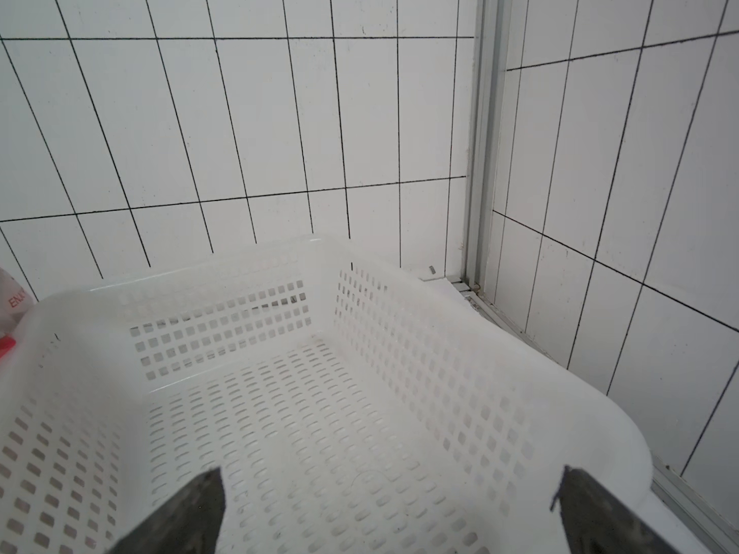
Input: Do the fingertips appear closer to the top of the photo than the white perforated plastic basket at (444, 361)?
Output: No.
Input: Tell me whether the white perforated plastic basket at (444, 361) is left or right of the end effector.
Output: Right.
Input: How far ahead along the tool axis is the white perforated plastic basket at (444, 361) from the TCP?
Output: About 14.3 cm.
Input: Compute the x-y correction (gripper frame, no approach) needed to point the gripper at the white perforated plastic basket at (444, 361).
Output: 3.8 cm right, 6.5 cm down.
